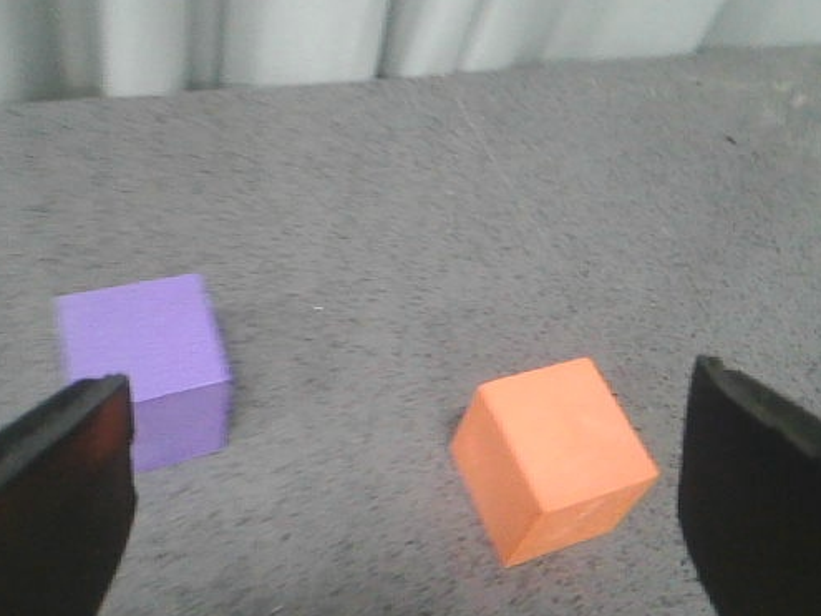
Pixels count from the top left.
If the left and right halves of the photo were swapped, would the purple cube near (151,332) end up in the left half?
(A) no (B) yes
A
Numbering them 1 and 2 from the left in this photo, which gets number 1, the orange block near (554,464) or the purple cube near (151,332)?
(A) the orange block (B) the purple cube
B
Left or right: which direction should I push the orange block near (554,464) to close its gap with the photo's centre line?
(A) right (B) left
B
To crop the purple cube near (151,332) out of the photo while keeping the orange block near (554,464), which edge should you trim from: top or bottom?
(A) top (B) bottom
A
